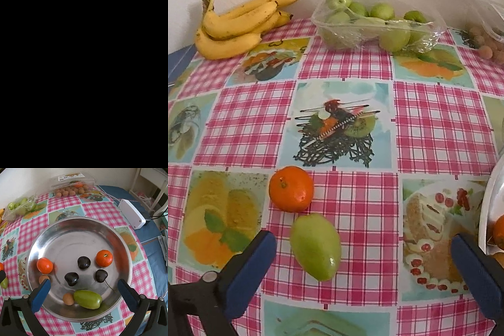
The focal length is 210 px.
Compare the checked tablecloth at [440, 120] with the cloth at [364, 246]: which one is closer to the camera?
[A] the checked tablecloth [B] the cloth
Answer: [B] the cloth
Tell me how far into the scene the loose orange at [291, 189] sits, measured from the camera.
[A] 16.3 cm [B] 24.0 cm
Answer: [A] 16.3 cm
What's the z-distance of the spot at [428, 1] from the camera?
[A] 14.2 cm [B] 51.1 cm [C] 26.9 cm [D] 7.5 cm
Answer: [C] 26.9 cm
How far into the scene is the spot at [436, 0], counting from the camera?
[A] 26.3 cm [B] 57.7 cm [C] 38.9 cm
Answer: [A] 26.3 cm
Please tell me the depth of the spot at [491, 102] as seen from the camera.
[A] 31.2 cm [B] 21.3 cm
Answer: [B] 21.3 cm
